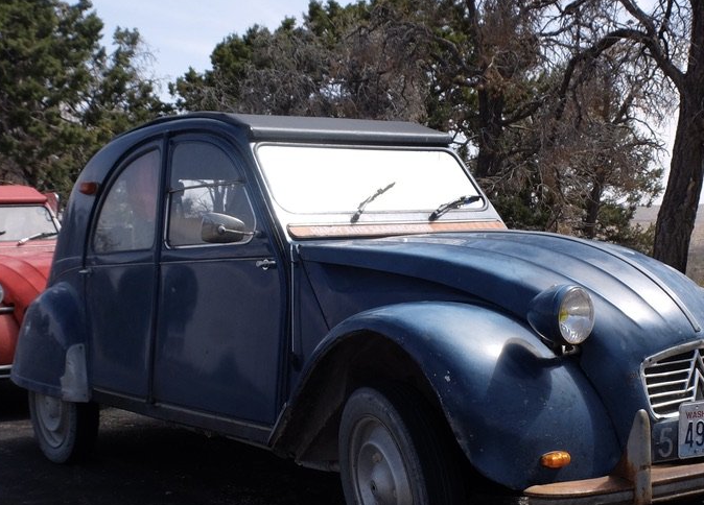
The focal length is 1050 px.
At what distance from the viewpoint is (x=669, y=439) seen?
375 centimetres

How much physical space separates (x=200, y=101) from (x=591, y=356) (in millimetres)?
23898

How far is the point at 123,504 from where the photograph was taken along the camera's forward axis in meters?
5.31

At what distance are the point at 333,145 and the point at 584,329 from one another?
198 centimetres

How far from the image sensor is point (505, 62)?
18.1 meters

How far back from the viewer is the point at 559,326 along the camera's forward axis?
369 centimetres

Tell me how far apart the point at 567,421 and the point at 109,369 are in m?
2.96

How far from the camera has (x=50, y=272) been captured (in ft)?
21.7

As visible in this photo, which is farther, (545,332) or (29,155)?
(29,155)

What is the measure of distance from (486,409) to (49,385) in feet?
10.8

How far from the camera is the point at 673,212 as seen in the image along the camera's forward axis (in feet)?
45.3

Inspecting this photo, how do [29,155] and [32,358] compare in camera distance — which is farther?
[29,155]

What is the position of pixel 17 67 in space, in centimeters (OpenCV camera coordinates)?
(-664, -368, 2076)

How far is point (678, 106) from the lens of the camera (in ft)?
48.7

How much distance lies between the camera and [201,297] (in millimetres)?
5038

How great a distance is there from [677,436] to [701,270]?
83.8 feet

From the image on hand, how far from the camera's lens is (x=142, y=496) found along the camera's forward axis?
5467 mm

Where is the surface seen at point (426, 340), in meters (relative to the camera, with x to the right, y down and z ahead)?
(0.26, 0.31, 3.69)

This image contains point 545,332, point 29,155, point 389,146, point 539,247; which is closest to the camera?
point 545,332

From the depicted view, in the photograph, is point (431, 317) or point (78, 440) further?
point (78, 440)

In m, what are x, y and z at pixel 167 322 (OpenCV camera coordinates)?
(-0.93, 0.36, 5.28)

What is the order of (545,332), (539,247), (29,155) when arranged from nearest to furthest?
(545,332), (539,247), (29,155)

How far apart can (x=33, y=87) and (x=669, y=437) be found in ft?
61.8
